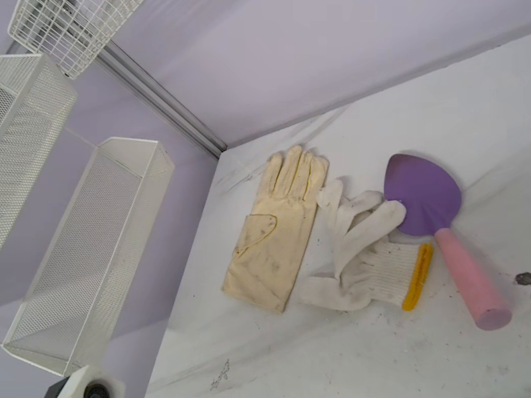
If I put my fingers on the right side of the yellow glove @ column 269, row 249, from the camera's view, are they between the yellow glove @ column 269, row 249 and the white glove @ column 379, row 270?
Answer:
Yes.
Suppose the yellow glove @ column 269, row 249 leans over sideways onto the white glove @ column 379, row 270. Which side of the yellow glove @ column 269, row 249 should be propped, left or right, camera's view?
Answer:
Right.
Suppose the arm on whichever side of the frame is closer handles the purple scoop @ column 420, row 185. Is that the right-side arm?
Answer:
Yes.
